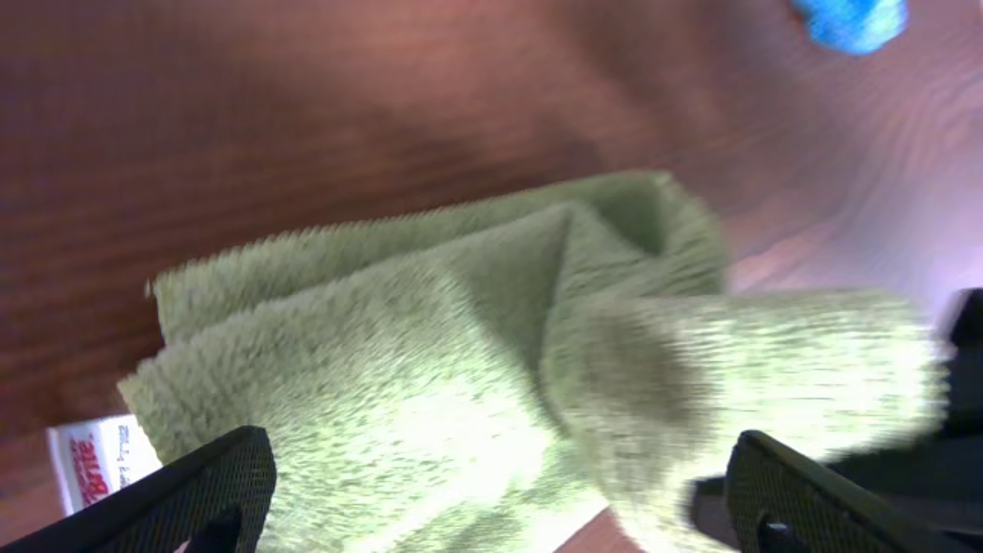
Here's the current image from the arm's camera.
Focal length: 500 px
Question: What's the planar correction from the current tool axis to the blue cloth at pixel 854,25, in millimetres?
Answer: right: 230 mm and up: 78 mm

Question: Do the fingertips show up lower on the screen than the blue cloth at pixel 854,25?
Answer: yes

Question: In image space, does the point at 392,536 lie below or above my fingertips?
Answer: below

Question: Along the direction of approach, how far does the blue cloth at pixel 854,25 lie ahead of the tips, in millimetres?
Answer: 285 mm

